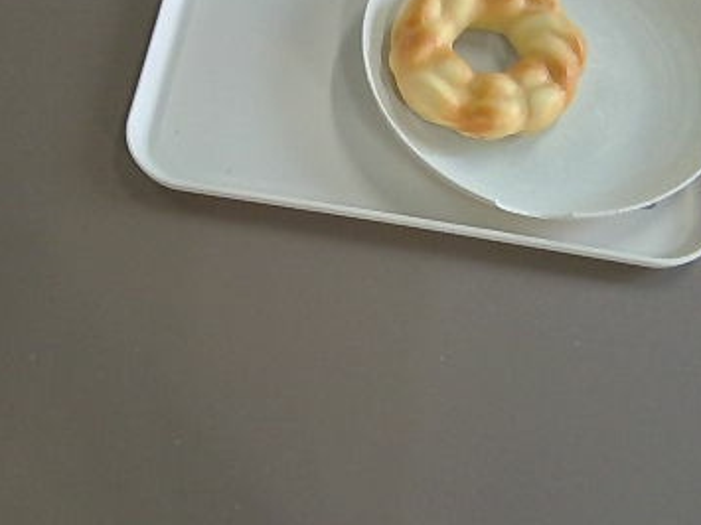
A string stretched from pixel x=382, y=381 to pixel x=299, y=54 would measure 0.19 m.
The camera's distance to pixel x=230, y=182 comes out to 0.47 m.
Taking depth into account, pixel x=388, y=273 and pixel x=674, y=297 are 0.14 m apart.
